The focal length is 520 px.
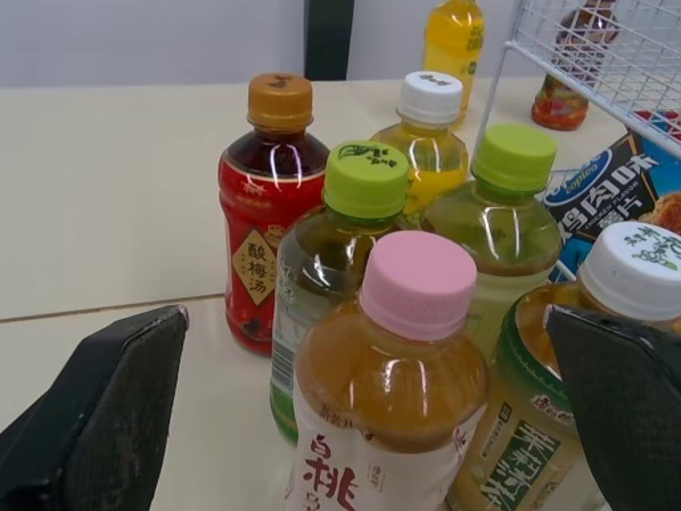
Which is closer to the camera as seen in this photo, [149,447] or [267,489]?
[149,447]

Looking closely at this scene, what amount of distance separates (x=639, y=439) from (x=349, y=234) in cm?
13.3

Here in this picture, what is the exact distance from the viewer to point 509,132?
0.212 m

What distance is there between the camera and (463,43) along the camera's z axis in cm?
52.8

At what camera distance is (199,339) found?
318 millimetres

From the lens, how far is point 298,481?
181 mm

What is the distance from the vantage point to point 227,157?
0.251 metres

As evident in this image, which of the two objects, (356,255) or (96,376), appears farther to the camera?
(356,255)

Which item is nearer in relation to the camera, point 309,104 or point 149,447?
point 149,447

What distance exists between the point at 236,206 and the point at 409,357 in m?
0.133

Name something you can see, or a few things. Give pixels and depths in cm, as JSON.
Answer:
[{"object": "blue snack bag", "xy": [600, 189], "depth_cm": 33.1}, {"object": "pink cap", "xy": [418, 287], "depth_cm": 13.4}, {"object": "white cap", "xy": [644, 271], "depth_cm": 14.6}, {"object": "orange cap", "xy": [280, 102], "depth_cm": 23.2}]

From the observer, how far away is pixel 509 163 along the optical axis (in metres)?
0.202

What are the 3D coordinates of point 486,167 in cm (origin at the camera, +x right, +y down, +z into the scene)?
(5.7, -3.4, 20.8)

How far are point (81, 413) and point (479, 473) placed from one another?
184 mm

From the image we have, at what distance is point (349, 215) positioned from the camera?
0.190 meters

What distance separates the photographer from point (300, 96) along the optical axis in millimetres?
235

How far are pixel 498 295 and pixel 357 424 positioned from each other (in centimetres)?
10.0

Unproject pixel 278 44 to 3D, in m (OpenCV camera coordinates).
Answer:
(-0.095, -0.322, 0.802)
